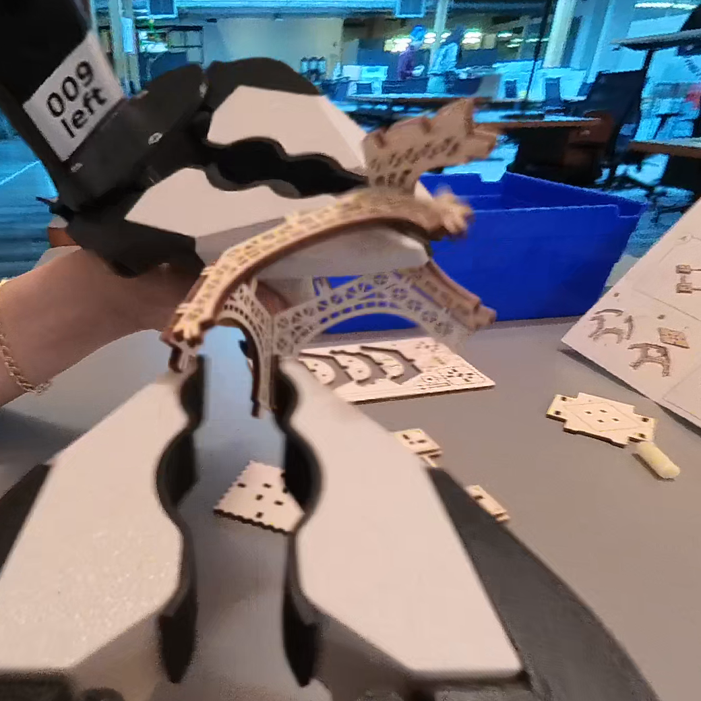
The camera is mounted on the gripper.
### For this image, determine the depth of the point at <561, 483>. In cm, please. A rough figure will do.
32

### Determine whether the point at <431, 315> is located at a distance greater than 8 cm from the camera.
yes

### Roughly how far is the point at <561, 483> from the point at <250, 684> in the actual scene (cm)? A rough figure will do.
21

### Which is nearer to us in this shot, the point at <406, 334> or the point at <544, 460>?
point at <544, 460>

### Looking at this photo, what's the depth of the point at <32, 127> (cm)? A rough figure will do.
19

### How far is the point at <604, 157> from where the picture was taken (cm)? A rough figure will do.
369

